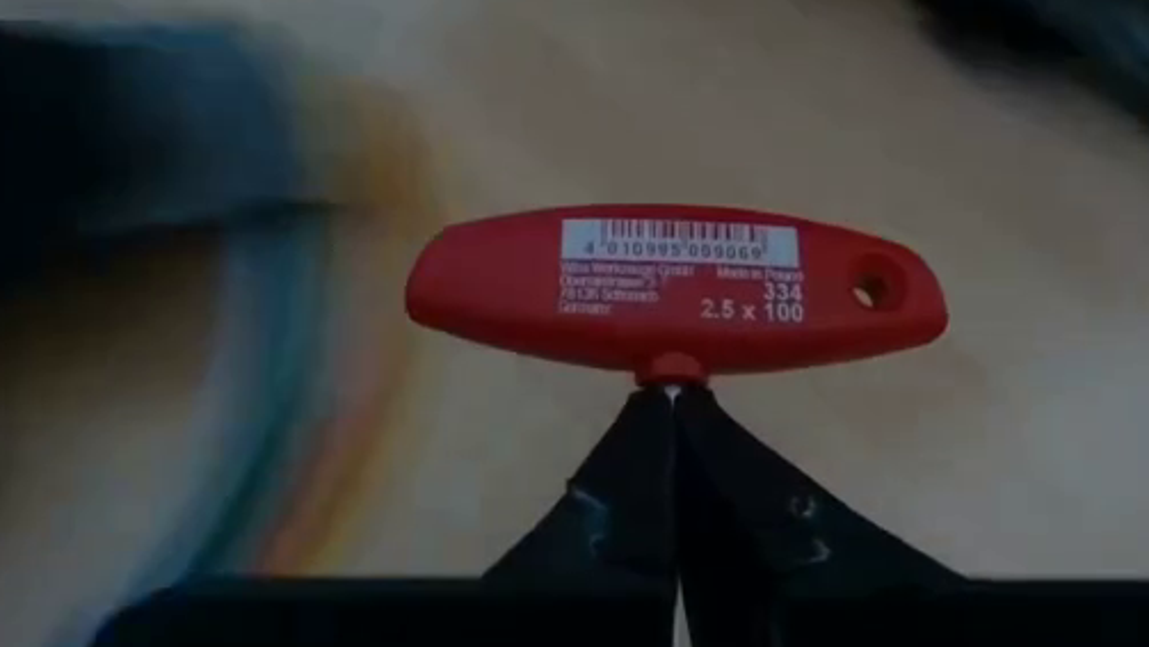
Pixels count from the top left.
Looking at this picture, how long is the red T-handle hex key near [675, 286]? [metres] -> About 0.078 m
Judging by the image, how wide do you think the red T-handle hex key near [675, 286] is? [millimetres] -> About 23 mm
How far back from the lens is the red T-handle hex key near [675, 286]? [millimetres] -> About 105 mm
